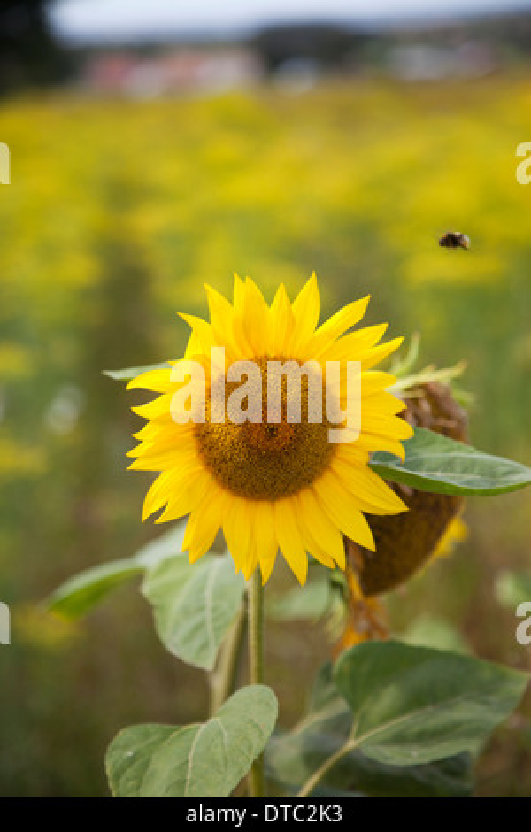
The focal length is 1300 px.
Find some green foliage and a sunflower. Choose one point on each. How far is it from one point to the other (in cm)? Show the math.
Green foliage: at (193, 751), depth ≈ 73.2 cm
Sunflower: at (278, 448), depth ≈ 69.9 cm
Offset in the image plane ≈ 17.7 cm
Depth offset = 73.2 - 69.9 = 3.3 cm
Distance = √(offset in the image plane² + depth offset²) = √(17.7² + 3.3²) = 18.0 cm
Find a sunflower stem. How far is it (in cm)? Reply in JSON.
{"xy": [255, 666], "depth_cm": 78.4}
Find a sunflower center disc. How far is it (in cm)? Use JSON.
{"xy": [266, 446], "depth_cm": 69.9}
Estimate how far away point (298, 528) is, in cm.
72.1
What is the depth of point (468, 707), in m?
0.813
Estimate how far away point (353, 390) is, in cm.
70.6
